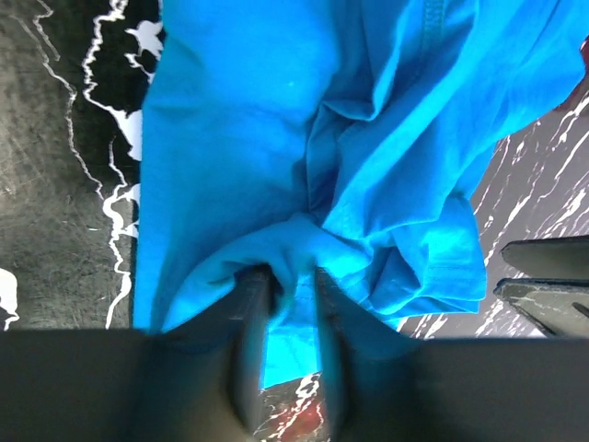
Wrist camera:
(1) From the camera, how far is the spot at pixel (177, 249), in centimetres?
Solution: Roughly 15.6 centimetres
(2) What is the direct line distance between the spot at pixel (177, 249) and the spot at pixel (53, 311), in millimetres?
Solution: Roughly 60 millimetres
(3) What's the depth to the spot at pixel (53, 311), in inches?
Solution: Roughly 6.1 inches
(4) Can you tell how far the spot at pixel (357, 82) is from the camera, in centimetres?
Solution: Roughly 14.2 centimetres
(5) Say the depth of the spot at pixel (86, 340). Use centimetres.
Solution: Roughly 3.3 centimetres
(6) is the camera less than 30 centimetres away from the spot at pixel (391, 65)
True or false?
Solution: True
